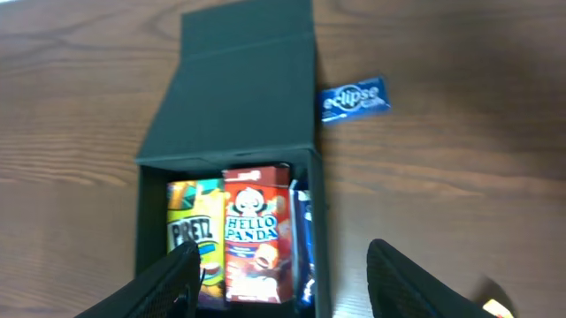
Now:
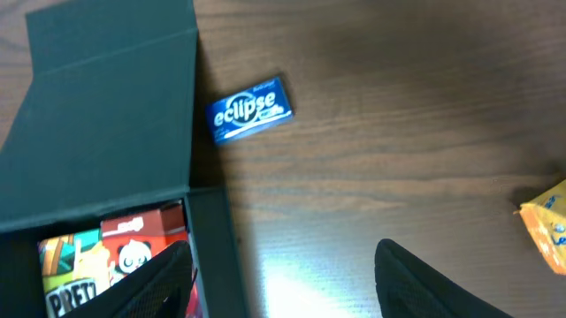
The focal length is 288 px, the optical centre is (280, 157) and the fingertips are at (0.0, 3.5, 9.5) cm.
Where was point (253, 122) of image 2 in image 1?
[357, 109]
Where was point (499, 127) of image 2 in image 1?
out of view
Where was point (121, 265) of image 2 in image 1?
[237, 205]
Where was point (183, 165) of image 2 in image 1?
[307, 127]
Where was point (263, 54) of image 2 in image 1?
[367, 57]
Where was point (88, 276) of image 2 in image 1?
[205, 214]
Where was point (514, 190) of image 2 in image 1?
out of view
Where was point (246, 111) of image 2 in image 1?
[352, 99]
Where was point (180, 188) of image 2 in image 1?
[304, 144]
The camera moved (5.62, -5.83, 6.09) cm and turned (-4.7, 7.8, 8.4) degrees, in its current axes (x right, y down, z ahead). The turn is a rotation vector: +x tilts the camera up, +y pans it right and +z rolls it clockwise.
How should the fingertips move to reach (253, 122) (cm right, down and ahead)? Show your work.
Same point in image 1: (357, 109)
Lens distortion: small
Without the rotation = (357, 109) rotated by (4.7, -7.8, -8.4) degrees = (308, 78)
Disparity in x = 308 - 253 = 55 px
Pixels from centre = 308 - 280 = 28 px
Depth = (focal length * move right - pixels from centre * move ahead) / disparity = (288 * 5.62 - 28 * 6.09) / 55 = (1618.56 - 170.52) / 55 = 1448.04 / 55 = 26.3 cm
Right of the camera = (x - centre x) * depth / focal length = (253 - 280) * 26.3 / 288 = -2.5 cm
Down from the camera = (y - centre y) * depth / focal length = (122 - 157) * 26.3 / 288 = -3.2 cm
From the fingertips = (right, down, depth) - fingertips = (-2.5, -3.2, 26.3) - (0.0, 3.5, 9.5) = (-2.5, -6.7, 16.8) cm
Between the fingers? no
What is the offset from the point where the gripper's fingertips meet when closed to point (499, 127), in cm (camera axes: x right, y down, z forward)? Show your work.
Same point in image 1: out of view, so can't triangulate
Depth: about 25.5 cm
Right of the camera: about 19.6 cm
Down from the camera: about -2.7 cm
From the fingertips = (right, down, depth) - fingertips = (19.6, -2.7, 25.5) - (0.0, 3.5, 9.5) = (19.6, -6.2, 16.0) cm
Between the fingers? no
